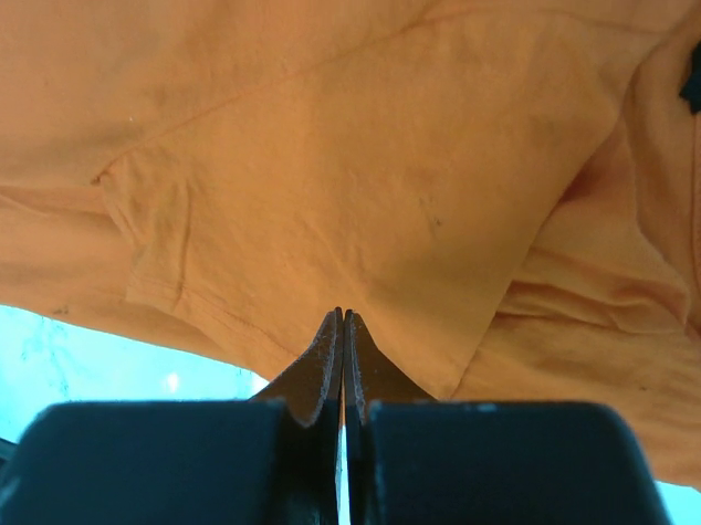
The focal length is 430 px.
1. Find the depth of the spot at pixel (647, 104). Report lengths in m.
The camera is 0.114 m from the spot at pixel (647, 104).
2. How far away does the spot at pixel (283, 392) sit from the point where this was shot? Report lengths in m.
0.081 m or so.
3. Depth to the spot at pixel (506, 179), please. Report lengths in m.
0.125 m from the camera.
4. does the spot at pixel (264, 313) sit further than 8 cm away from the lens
yes
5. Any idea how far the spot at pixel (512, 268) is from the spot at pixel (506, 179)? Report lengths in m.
I get 0.026 m.
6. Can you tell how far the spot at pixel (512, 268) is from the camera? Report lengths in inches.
Around 5.1 in.
